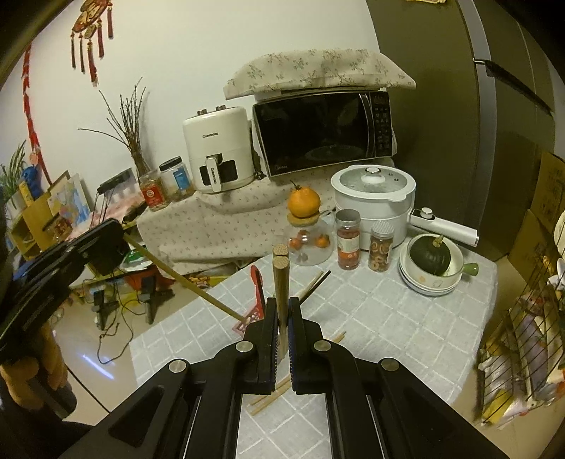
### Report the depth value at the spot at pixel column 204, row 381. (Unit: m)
Close to 0.062 m.

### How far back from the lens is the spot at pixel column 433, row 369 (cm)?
The depth is 31.5 cm.

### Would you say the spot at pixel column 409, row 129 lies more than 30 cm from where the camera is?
Yep

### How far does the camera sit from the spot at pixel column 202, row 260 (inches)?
It's 37.5 in away.

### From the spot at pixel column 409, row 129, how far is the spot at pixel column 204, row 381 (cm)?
That's roughly 117.9 cm.

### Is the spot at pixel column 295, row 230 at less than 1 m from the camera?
Yep

